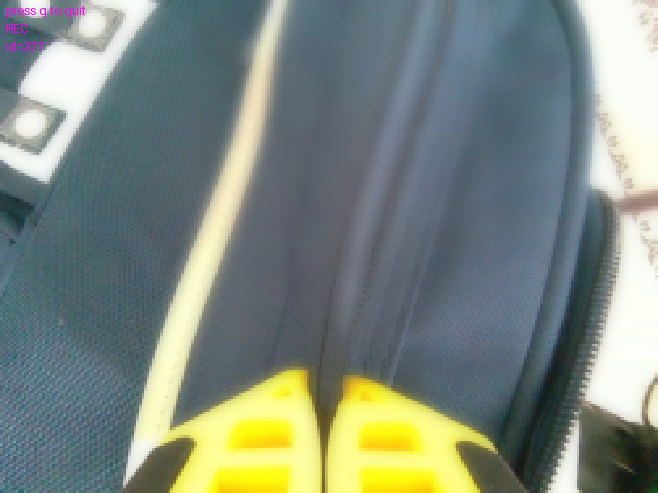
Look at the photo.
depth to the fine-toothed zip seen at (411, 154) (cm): 8.1
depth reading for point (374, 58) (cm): 8.5
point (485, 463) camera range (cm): 5.8
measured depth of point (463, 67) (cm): 8.7
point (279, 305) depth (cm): 11.0
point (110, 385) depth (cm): 11.4
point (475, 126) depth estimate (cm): 10.1
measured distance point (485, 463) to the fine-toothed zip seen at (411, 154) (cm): 5.6
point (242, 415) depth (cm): 7.1
